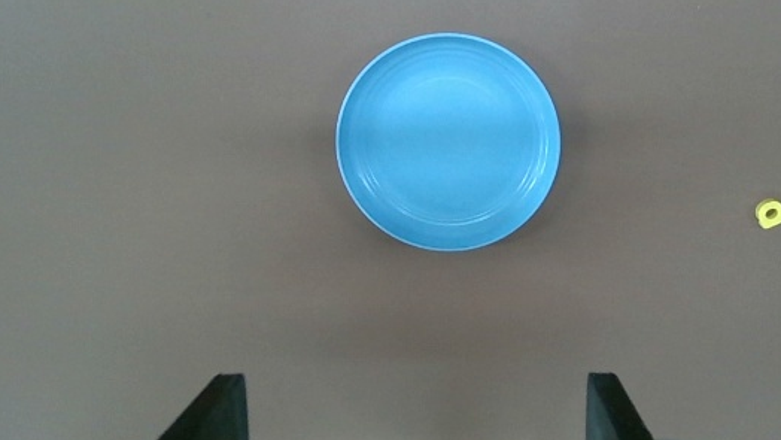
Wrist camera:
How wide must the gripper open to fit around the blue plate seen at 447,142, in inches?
7.8 inches
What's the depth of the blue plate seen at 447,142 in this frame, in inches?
20.7 inches
